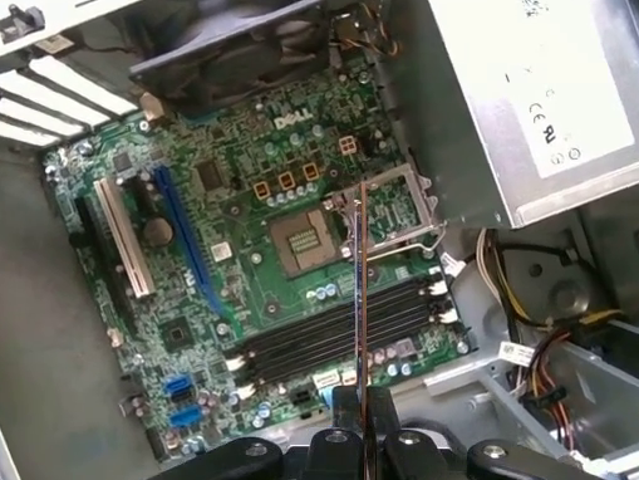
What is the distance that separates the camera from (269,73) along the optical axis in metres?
0.28

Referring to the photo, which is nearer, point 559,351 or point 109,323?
point 559,351

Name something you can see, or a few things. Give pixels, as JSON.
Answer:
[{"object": "ram", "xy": [360, 300]}]

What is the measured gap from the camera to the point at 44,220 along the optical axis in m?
0.34

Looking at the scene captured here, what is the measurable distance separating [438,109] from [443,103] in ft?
0.04

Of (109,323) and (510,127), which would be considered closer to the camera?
(510,127)

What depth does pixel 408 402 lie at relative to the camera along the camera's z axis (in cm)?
36.9

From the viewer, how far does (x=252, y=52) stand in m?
0.24

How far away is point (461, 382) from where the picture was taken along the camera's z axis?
1.172 feet

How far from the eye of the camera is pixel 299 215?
35.2 cm

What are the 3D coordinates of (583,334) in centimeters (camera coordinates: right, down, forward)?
(15.7, 5.6, 28.9)

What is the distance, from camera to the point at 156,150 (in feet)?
1.17

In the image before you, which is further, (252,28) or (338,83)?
(338,83)

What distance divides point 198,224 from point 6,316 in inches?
5.17

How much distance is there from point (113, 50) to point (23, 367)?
177mm

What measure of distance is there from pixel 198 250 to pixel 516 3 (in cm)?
24.9

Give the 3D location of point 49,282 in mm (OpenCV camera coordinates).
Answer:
(-176, 28, 324)

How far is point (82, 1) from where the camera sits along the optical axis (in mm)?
196
